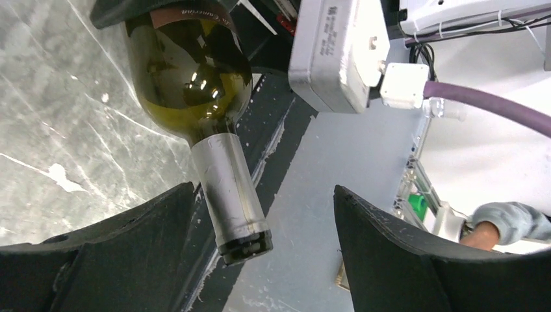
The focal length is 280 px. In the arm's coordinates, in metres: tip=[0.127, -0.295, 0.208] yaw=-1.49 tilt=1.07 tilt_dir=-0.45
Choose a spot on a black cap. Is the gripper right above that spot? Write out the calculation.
Black cap: pixel (251, 246)
Spot straight below the gripper: (255, 189)
Offset right in the picture ~ -0.013 m
Offset up in the picture ~ -0.025 m
Picture right, in the arm's axes = (cos(yaw), sin(yaw)) = (cos(-1.49), sin(-1.49)) = (0.081, -0.997)
Picture up, in the arm's axes = (-sin(yaw), cos(yaw)) = (0.997, 0.081)
Move = offset right * picture right + offset up * picture up = -0.013 * (0.081, -0.997) + (-0.025) * (0.997, 0.081) = (-0.026, 0.011) m
Goal = tip + move = (0.127, -0.295) + (-0.026, 0.011) = (0.101, -0.284) m
Distance to move = sqrt((-0.026)**2 + 0.011**2) = 0.028 m
Lined up (within 0.02 m)? 0.028 >= 0.02, so no
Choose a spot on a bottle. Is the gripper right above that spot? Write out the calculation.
Bottle: pixel (192, 76)
Spot straight below the gripper: (255, 189)
Offset right in the picture ~ -0.024 m
Offset up in the picture ~ 0.062 m
Picture right, in the arm's axes = (cos(yaw), sin(yaw)) = (cos(-1.49), sin(-1.49)) = (0.081, -0.997)
Picture up, in the arm's axes = (-sin(yaw), cos(yaw)) = (0.997, 0.081)
Move = offset right * picture right + offset up * picture up = -0.024 * (0.081, -0.997) + 0.062 * (0.997, 0.081) = (0.060, 0.029) m
Goal = tip + move = (0.127, -0.295) + (0.060, 0.029) = (0.187, -0.266) m
Distance to move = sqrt(0.060**2 + 0.029**2) = 0.067 m
Lined up (within 0.02 m)? 0.067 >= 0.02, so no
